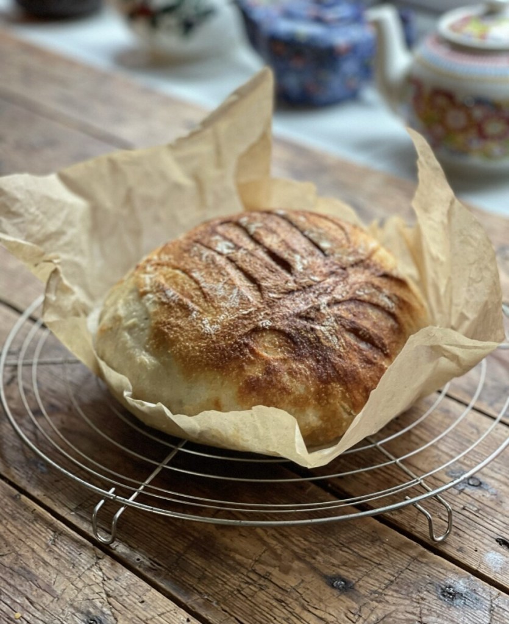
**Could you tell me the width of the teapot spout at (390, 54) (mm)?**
32 mm

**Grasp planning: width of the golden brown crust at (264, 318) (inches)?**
7.8 in

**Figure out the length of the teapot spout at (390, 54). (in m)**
0.101 m

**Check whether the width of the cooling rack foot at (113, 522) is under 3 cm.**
yes

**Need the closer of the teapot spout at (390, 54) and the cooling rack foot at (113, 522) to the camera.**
the cooling rack foot

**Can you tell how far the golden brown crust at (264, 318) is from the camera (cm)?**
74.2 cm

